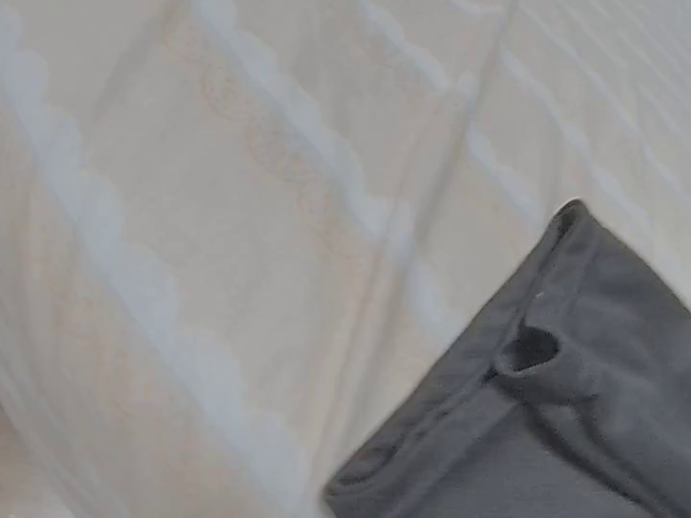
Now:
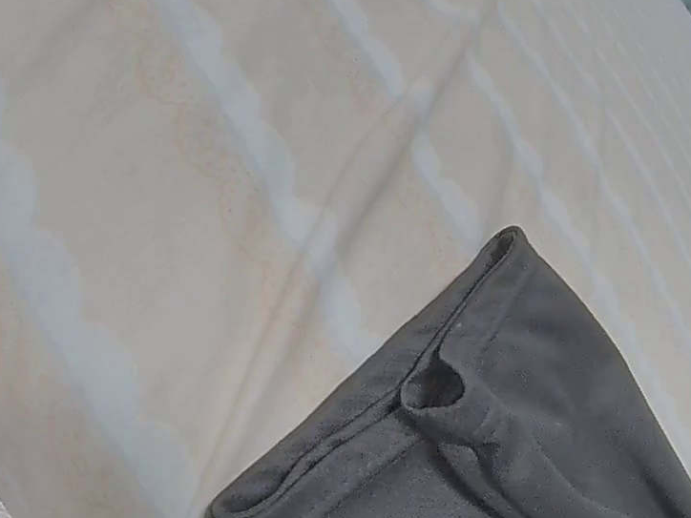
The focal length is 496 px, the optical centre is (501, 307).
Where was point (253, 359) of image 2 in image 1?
[350, 344]
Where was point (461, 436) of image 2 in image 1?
[561, 393]
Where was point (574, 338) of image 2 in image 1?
[647, 300]
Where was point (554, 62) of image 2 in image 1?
[581, 47]
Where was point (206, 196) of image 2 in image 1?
[285, 200]
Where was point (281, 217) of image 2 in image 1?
[357, 213]
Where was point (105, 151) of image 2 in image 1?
[184, 167]
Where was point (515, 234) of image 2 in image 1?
[578, 207]
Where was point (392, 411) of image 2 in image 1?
[489, 380]
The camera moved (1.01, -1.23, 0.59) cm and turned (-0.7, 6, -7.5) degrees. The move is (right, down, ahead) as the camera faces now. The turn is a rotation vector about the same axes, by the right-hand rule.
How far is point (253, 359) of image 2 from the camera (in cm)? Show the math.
Same point in image 1: (350, 344)
Lens distortion: too large to triangulate
Depth by eye ≈ 13.1 cm
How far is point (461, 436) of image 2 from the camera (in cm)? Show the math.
Same point in image 1: (561, 393)
Lens distortion: small
With the camera's turn undone = (561, 393) rotated by (0.7, -6, 7.5) degrees = (498, 390)
Shift in y = 390 - 436 = -46 px
Pixels from centre = 390 - 307 = 83 px
Depth = (focal length × move down - pixels from centre × move ahead) / shift = (496 × (-1.23) - 83 × 0.59) / (-46) = (-610.08 - 48.97) / (-46) = -659.05 / (-46) = 14.3 cm
